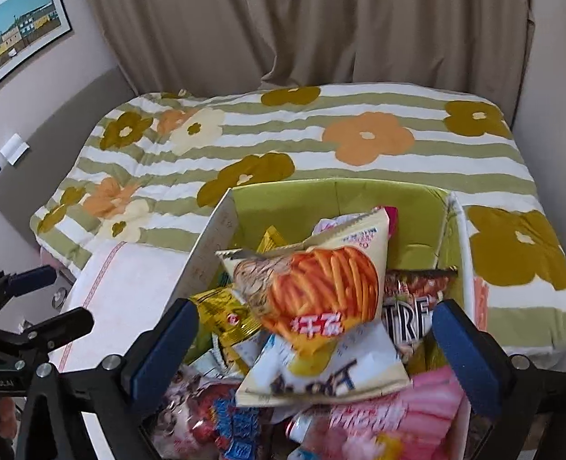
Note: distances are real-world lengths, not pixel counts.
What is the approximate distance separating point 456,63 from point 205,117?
1.141m

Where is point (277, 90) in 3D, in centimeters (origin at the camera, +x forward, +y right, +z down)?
(115.3, -3.9, -63.0)

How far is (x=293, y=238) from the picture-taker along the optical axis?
343mm

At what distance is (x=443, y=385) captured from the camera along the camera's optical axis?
125 millimetres

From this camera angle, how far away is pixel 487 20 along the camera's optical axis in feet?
2.086

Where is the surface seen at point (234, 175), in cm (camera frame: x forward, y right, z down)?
(85.5, -15.4, -17.0)

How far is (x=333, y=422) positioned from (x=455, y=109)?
103.8 centimetres

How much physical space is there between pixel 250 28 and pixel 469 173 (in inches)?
46.16

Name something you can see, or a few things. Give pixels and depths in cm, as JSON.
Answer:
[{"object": "gold bag", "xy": [222, 317], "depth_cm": 21.6}, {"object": "striped floral blanket", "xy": [358, 140], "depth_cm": 81.2}, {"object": "dark chocolate pack", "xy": [413, 308], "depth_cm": 19.3}, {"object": "orange-and-white stick-snack bag", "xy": [318, 303], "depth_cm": 14.5}, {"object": "green-lined box", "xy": [340, 199], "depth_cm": 29.7}, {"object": "pink bag", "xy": [386, 422], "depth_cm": 12.2}]

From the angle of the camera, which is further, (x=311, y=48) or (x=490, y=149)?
(x=311, y=48)

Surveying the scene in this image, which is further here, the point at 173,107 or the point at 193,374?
the point at 173,107

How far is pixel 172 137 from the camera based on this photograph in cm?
114.5

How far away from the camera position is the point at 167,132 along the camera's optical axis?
3.939 ft

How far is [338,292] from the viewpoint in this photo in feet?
0.484

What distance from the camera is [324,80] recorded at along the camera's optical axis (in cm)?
122.2

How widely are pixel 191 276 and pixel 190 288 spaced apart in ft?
0.040

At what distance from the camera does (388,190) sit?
27.0cm

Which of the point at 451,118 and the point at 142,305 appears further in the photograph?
the point at 451,118
